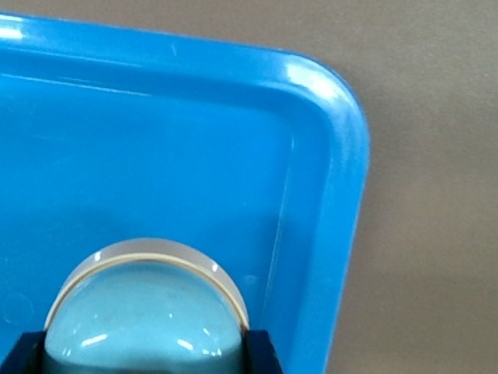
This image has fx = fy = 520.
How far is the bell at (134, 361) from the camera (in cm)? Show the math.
Real size ≈ 5.3 cm
Edge pixels: (44, 361), (244, 361)
Size in the image = 244 - 44 = 200 px
Distance = focal length * real size / size in the image = 520 * 5.3 / 200 = 13.8 cm
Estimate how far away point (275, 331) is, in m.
0.219
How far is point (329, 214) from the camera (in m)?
0.194
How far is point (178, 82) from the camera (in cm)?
20.3
